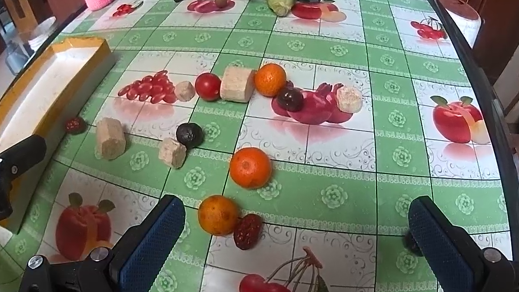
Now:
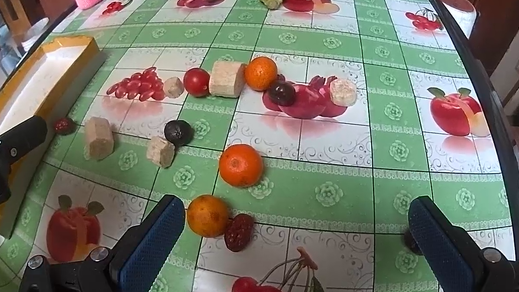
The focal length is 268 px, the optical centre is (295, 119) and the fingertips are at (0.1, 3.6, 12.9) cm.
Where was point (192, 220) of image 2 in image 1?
[203, 219]
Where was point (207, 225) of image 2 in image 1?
[218, 223]
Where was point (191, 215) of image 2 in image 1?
[202, 214]
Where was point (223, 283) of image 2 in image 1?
[231, 280]
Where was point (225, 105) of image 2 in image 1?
[235, 109]
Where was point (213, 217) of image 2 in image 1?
[223, 216]
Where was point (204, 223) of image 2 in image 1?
[215, 222]
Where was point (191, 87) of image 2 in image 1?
[202, 91]
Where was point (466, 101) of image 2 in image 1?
[468, 109]
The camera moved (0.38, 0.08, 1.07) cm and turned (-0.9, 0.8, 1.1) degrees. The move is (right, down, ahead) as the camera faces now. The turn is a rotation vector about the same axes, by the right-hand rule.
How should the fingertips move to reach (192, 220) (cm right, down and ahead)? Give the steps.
Same point in image 1: (203, 219)
Lens distortion: too large to triangulate
Depth by eye ~ 17.2 cm
Right of the camera ~ -7.4 cm
Down from the camera ~ 7.3 cm
Offset = (right, down, depth) - fingertips = (-7.4, 7.3, 17.2) - (0.1, 3.6, 12.9) = (-7.5, 3.7, 4.3) cm
Is that point where the fingertips would close? no
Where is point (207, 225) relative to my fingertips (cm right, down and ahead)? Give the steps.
Same point in image 1: (218, 223)
Lens distortion: too large to triangulate
Depth by eye ~ 17.1 cm
Right of the camera ~ -6.2 cm
Down from the camera ~ 7.5 cm
Offset = (right, down, depth) - fingertips = (-6.2, 7.5, 17.1) - (0.1, 3.6, 12.9) = (-6.3, 3.9, 4.2) cm
Is that point where the fingertips would close? no
